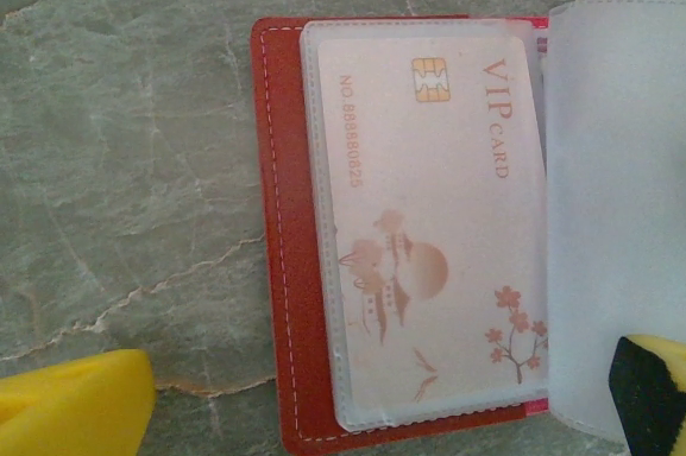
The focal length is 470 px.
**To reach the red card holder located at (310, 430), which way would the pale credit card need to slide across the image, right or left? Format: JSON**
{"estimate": "left"}

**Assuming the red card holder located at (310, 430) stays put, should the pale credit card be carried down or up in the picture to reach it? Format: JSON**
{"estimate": "down"}

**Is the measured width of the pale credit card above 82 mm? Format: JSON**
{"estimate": false}

